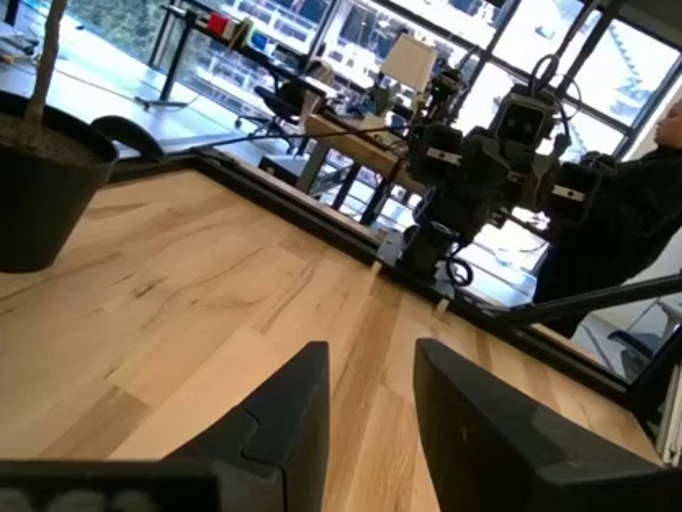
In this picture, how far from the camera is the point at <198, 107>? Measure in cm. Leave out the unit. 402
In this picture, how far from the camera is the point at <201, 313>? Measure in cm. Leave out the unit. 45
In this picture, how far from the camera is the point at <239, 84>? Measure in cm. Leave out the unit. 393
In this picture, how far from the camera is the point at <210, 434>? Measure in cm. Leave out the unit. 6
